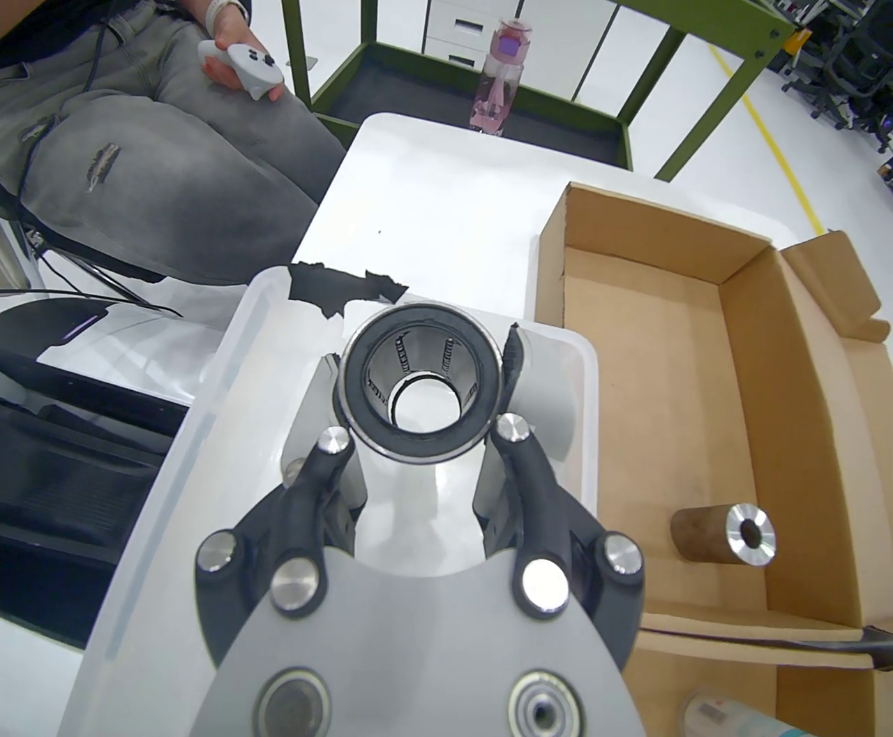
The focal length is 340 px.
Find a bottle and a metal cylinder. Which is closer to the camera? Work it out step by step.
Bottle: pixel (500, 77), depth ~ 60.3 cm
Metal cylinder: pixel (727, 533), depth ~ 19.6 cm
Comparison: 19.6 < 60.3
Closer to the camera: metal cylinder
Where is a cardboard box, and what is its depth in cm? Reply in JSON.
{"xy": [745, 375], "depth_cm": 29.4}
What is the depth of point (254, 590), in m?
0.066
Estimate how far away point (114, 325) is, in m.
0.502
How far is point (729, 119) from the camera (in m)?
1.925
